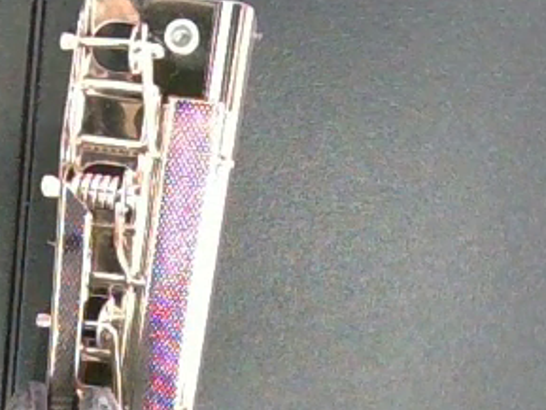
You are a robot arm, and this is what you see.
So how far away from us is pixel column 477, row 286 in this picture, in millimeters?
159 millimeters

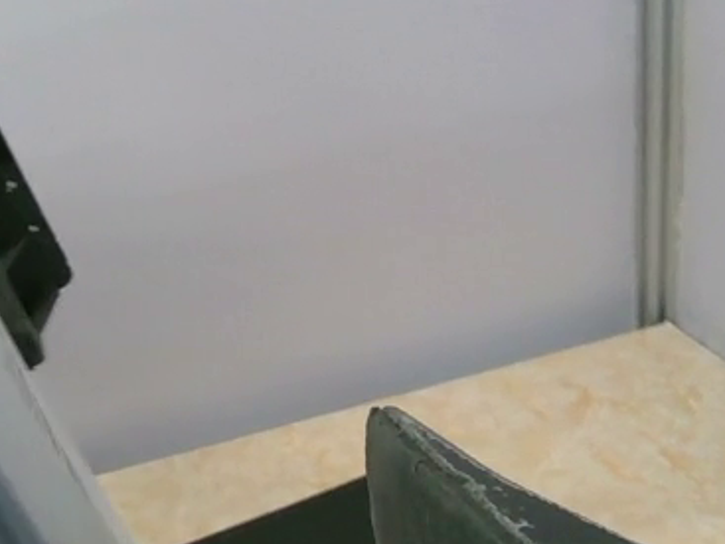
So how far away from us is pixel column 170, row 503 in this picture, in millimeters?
830 millimeters

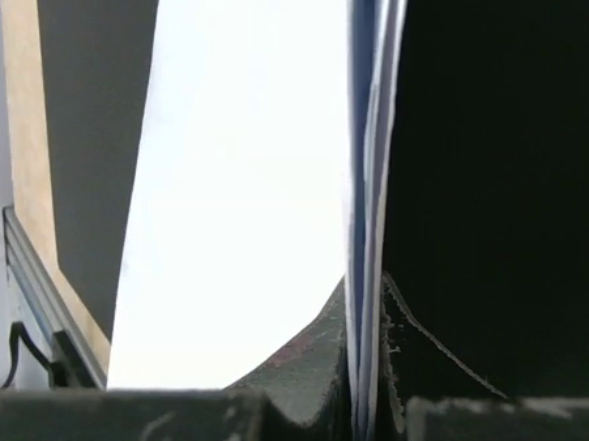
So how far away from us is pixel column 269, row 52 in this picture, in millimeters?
185 millimeters

